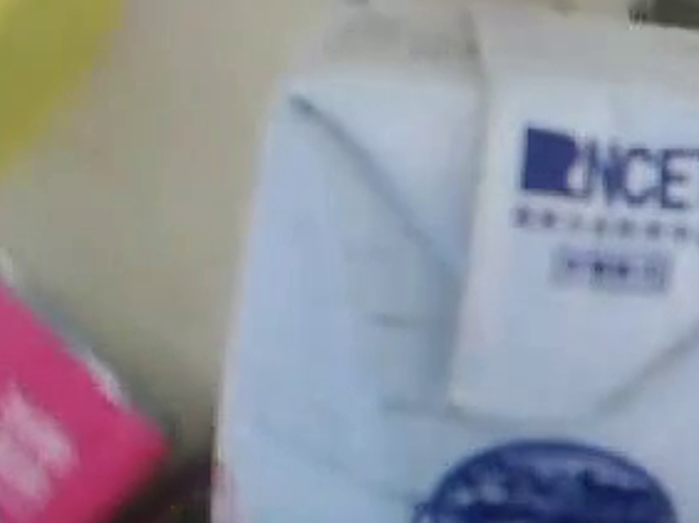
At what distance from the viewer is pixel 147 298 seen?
298 millimetres

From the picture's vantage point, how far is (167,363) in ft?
0.97

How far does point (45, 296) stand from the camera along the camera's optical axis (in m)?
0.30

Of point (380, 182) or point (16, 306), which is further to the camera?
point (16, 306)

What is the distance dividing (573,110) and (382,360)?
1.9cm

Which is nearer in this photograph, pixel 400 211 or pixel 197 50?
pixel 400 211

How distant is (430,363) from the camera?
75 millimetres

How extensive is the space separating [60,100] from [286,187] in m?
0.23

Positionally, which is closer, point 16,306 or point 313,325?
point 313,325

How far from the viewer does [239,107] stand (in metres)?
0.30

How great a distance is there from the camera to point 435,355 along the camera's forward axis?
75 mm

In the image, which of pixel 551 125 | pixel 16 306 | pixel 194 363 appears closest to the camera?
pixel 551 125

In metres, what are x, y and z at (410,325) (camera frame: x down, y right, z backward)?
(0.004, 0.004, -0.074)

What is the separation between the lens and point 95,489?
239mm

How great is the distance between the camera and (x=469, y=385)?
0.07 meters

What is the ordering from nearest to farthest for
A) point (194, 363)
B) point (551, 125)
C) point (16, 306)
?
point (551, 125), point (16, 306), point (194, 363)

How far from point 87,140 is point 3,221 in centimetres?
2.7

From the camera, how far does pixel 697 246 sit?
0.07m

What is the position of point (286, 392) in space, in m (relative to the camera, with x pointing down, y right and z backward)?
(0.008, -0.004, -0.077)

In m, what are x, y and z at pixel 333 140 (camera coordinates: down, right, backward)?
(-0.007, -0.001, -0.072)

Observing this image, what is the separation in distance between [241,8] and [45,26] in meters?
0.06

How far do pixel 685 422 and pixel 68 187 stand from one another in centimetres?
24.2

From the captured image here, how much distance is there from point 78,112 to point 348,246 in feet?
0.78
